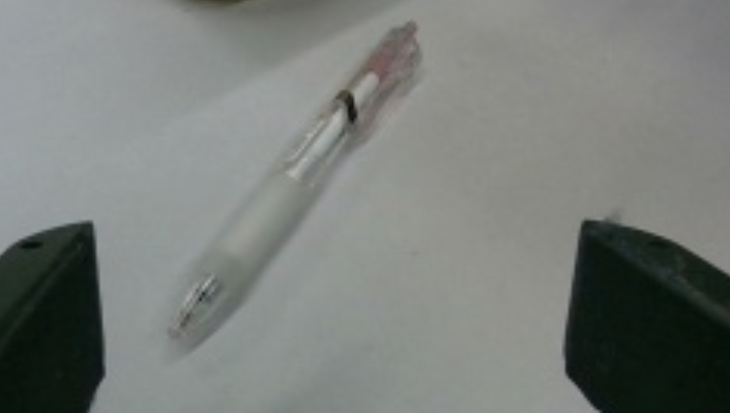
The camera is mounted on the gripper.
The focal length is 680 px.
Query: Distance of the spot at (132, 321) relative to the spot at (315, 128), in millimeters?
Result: About 79 millimeters.
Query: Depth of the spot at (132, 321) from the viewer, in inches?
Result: About 6.1 inches.
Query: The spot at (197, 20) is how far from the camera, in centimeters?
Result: About 23.9 centimeters.
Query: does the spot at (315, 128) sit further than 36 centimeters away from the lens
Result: Nope.
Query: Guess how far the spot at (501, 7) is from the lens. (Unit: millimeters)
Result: About 286 millimeters.
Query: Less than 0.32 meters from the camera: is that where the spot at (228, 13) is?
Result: Yep.
